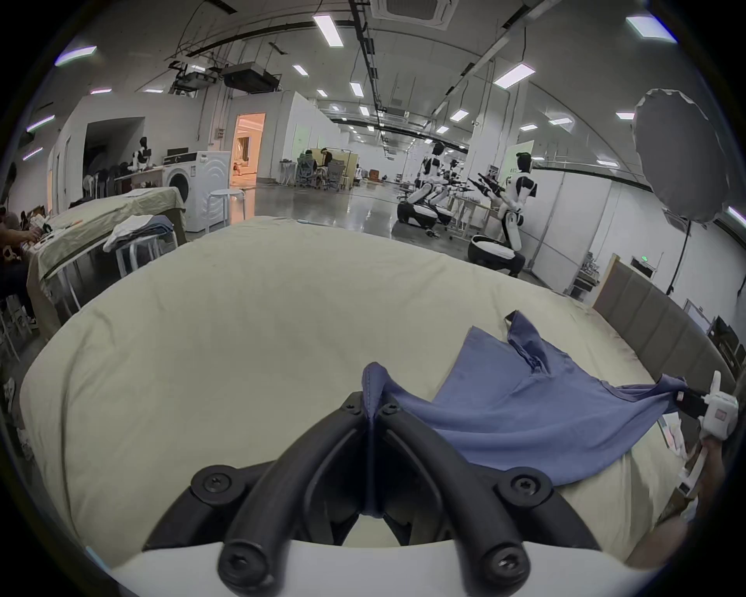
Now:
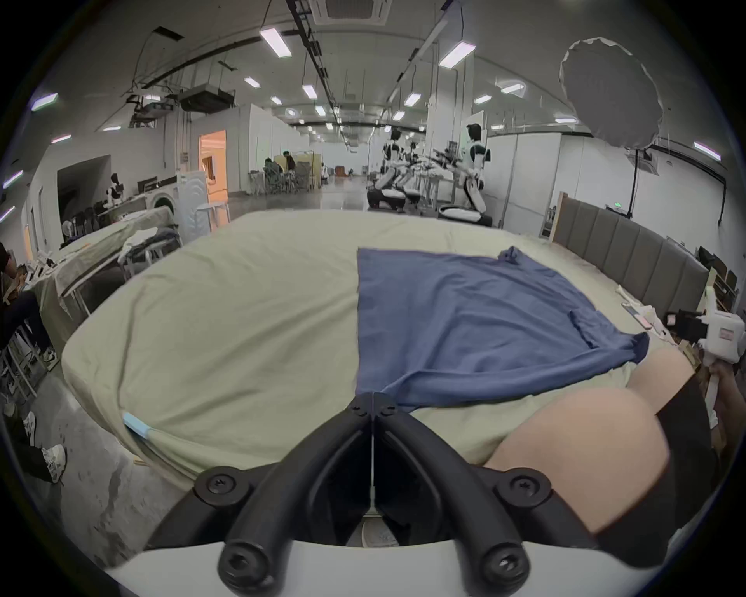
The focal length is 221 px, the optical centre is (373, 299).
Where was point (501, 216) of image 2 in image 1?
[532, 256]
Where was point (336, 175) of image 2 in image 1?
[369, 179]
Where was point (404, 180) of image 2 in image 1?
[438, 198]
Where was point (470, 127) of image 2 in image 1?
[520, 156]
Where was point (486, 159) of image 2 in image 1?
[531, 194]
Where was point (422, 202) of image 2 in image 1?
[452, 224]
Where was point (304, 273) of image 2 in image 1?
[278, 394]
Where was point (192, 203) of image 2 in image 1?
[209, 185]
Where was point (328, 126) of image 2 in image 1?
[369, 128]
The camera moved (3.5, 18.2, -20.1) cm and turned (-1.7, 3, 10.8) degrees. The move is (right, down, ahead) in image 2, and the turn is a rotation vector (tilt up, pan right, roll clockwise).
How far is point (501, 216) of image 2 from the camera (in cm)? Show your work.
Match in image 1: (532, 256)
Lens distortion: too large to triangulate
Depth by eye ≈ 333.5 cm
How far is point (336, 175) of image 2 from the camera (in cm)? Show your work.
Match in image 1: (369, 179)
Lens distortion: too large to triangulate
Depth by eye ≈ 693.2 cm
